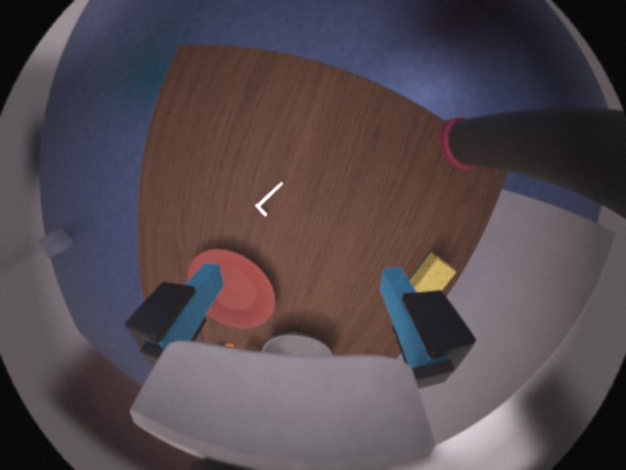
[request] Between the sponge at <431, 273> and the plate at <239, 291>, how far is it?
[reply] 363 millimetres
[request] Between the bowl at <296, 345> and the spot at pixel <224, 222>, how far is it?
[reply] 311 millimetres
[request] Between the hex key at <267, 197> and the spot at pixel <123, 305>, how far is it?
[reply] 2689 millimetres
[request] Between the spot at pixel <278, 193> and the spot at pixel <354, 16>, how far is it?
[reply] 1381 millimetres
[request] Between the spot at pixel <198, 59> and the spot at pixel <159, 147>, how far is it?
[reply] 180 millimetres
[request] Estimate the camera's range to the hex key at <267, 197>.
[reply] 317 millimetres
